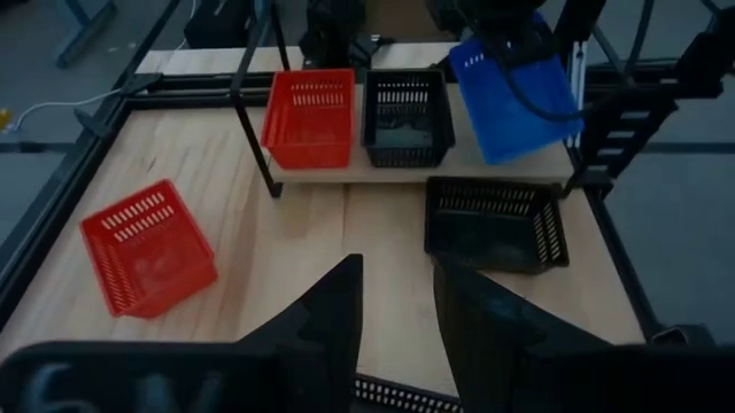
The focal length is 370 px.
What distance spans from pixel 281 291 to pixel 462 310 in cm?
39.0

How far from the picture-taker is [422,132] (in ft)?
1.815

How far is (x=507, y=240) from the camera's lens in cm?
47.5

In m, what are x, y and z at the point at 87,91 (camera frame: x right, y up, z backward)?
(-1.657, 0.699, -2.158)

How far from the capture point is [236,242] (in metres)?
0.487

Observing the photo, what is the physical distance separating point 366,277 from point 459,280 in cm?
37.3

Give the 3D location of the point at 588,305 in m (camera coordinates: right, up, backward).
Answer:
(0.252, -0.110, -0.426)

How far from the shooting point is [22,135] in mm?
1940

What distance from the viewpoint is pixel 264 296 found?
44.2 centimetres

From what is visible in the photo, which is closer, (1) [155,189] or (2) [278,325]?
(2) [278,325]

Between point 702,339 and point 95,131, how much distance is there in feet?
2.717

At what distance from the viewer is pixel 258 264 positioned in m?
0.468

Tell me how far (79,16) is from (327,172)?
2990 mm

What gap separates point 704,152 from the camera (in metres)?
1.689

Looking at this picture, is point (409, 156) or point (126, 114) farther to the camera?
point (126, 114)

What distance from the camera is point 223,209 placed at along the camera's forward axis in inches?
20.46

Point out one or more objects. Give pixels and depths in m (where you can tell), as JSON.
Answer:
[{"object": "shelf", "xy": [343, 173], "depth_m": 0.496}, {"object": "basket", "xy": [512, 98]}]

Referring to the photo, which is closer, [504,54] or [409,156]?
[504,54]
